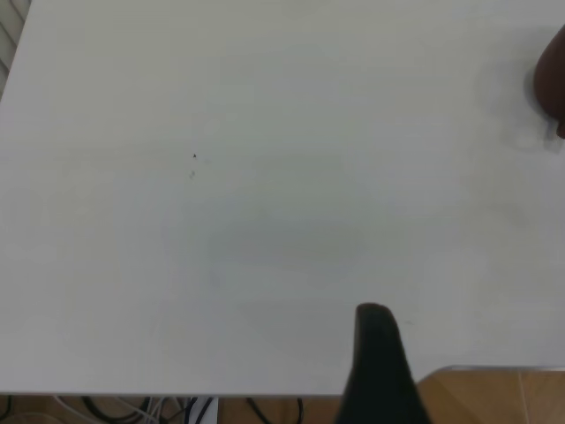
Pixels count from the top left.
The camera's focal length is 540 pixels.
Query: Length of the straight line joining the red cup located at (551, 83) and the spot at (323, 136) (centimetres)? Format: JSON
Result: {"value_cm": 22.5}
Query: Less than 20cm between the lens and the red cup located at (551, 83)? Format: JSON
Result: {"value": false}
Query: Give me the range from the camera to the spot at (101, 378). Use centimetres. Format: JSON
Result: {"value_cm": 46.4}
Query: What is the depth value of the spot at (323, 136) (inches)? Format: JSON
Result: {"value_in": 22.0}
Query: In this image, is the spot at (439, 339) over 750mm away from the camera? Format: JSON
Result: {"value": false}
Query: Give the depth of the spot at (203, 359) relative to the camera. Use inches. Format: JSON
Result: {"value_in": 18.4}
